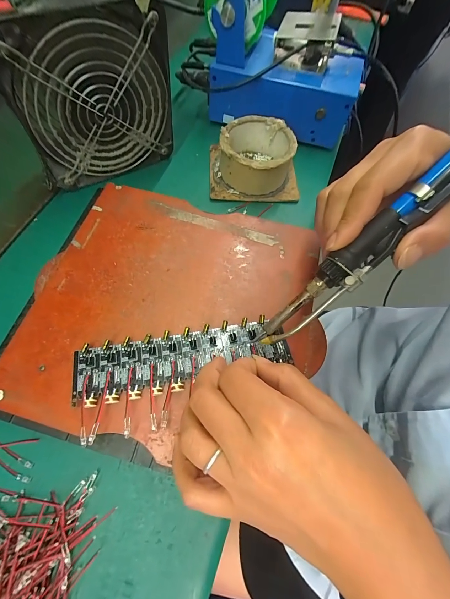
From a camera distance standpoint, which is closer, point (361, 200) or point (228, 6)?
point (361, 200)

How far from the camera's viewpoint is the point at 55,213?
0.997ft

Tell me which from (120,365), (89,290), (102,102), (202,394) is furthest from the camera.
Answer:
(102,102)

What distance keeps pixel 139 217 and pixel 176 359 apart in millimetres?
149

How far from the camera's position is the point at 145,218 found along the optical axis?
10.10 inches

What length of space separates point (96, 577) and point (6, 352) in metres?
0.172

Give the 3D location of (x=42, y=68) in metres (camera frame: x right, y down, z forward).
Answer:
(-0.148, -0.187, 0.204)

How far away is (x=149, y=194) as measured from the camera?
269 millimetres

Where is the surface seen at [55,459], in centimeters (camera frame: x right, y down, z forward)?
(-13.4, 12.7, 19.5)

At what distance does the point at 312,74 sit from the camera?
1.051 ft

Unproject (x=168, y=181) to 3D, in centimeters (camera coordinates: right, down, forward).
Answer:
(-7.6, -15.5, 34.0)

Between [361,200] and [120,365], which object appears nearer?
[361,200]

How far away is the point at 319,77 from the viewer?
319 mm

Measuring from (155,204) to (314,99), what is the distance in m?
0.244

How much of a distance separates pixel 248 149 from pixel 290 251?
0.188 meters

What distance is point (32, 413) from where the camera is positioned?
0.584 ft

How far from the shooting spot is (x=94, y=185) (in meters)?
0.316

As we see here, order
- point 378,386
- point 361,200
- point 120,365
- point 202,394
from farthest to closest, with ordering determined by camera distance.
1. point 378,386
2. point 120,365
3. point 361,200
4. point 202,394

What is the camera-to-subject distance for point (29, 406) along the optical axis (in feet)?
0.589

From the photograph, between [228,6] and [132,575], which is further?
[228,6]

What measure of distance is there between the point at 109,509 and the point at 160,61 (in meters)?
0.391

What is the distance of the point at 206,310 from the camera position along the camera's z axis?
0.730ft

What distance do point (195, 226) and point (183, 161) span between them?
0.150m
